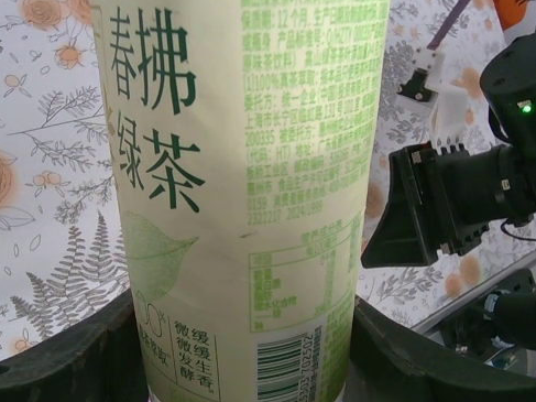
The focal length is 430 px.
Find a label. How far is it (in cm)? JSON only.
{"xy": [240, 78], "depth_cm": 6.0}
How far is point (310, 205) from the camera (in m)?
0.072
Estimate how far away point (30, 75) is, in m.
0.323
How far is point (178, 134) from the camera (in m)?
0.066
